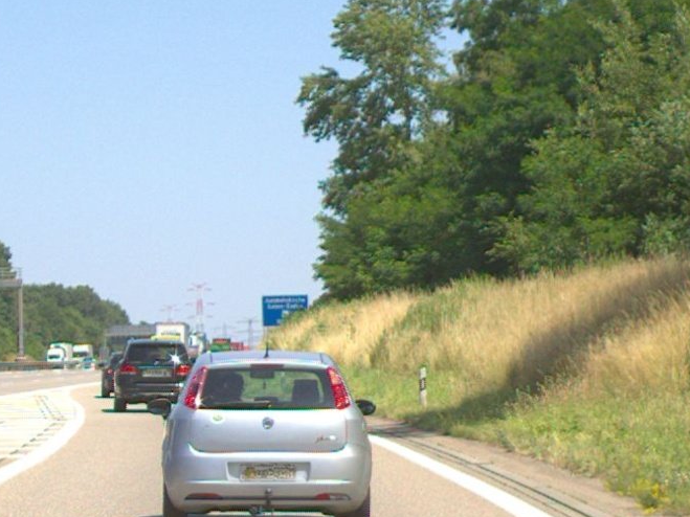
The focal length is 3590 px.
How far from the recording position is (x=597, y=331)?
220 feet

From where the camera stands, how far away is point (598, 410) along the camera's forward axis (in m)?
53.5

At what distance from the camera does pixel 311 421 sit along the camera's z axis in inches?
1062

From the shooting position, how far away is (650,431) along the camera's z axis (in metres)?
44.7

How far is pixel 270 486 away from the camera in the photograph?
2685 centimetres

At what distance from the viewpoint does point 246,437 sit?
26948 mm

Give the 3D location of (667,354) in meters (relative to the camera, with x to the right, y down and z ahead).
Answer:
(4.79, 1.41, 53.44)

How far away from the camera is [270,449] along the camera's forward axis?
26936 millimetres

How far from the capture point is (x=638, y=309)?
6629 centimetres

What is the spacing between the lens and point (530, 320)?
7916 cm
